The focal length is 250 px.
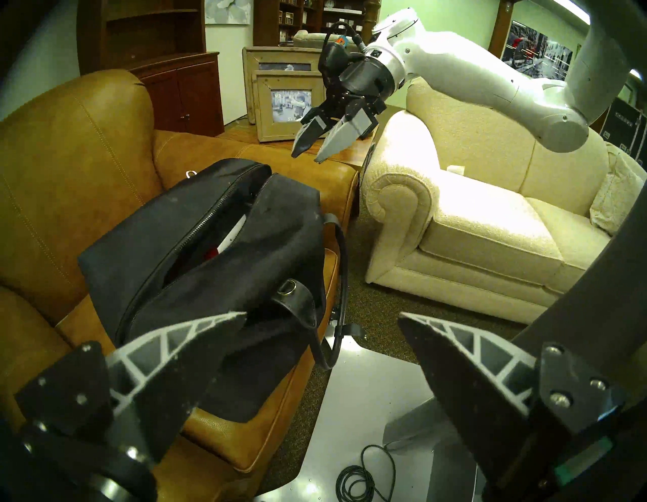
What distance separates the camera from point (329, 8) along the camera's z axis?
3.408 metres

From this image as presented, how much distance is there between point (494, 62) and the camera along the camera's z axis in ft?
0.965

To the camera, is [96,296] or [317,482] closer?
[96,296]

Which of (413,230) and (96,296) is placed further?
(413,230)

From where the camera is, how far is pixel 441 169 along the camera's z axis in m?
1.237

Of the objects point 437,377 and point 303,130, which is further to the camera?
point 303,130

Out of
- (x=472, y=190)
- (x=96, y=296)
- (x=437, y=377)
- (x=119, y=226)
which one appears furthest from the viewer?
(x=472, y=190)

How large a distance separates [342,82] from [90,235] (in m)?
0.663

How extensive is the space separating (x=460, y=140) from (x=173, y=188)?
129.8 centimetres

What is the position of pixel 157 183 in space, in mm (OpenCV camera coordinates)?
(-513, -205, 711)

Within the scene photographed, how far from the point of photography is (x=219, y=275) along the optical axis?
0.273m

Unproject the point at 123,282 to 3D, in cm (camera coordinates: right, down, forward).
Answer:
(-22.1, 3.6, 24.7)

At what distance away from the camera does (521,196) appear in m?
1.094

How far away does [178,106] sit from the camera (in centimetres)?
149.5

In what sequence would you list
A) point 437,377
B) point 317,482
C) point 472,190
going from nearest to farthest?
point 437,377
point 317,482
point 472,190

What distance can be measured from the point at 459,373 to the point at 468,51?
1.419 ft

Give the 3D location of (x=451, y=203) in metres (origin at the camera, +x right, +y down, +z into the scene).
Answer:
(0.497, -0.177, 0.911)

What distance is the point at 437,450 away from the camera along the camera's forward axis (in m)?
0.652

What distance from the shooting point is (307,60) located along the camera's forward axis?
3.429 ft

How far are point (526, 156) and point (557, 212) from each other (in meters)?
0.323

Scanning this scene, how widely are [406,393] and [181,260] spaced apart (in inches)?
33.55

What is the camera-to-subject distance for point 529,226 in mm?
869

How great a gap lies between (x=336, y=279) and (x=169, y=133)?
76.1 centimetres
